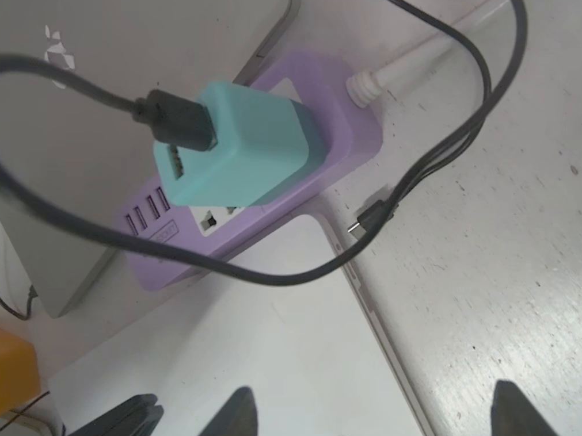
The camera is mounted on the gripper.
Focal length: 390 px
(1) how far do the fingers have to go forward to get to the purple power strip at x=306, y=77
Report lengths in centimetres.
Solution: about 9.7cm
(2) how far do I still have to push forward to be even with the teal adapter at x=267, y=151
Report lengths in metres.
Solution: about 0.057m
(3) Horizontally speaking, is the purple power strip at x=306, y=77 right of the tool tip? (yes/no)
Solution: no
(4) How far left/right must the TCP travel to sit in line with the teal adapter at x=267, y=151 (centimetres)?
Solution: 2.3cm to the left
